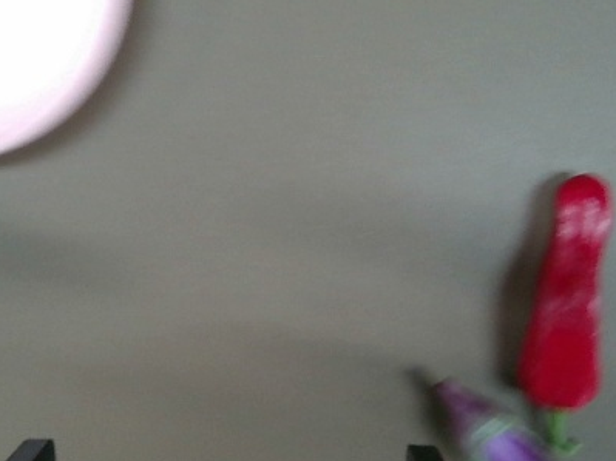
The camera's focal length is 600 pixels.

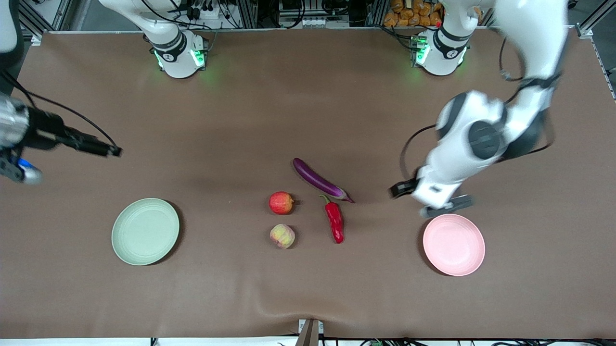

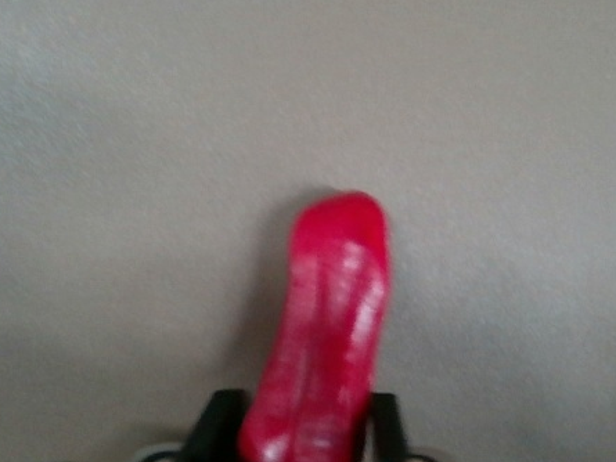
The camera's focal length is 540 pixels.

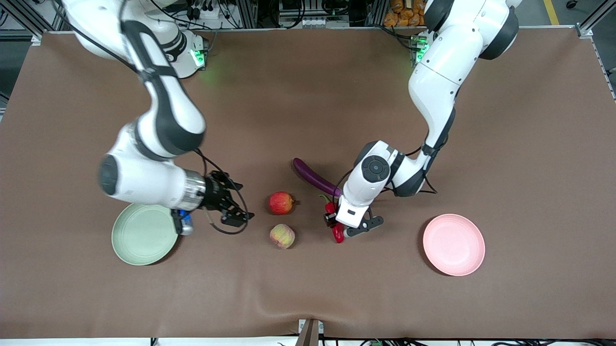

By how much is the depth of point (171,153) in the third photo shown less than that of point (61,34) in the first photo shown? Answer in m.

0.154 meters

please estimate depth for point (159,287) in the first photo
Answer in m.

0.334 meters

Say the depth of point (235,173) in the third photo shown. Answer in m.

0.149 meters

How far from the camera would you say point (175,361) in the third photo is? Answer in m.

0.147 meters

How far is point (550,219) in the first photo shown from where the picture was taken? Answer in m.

0.361 meters

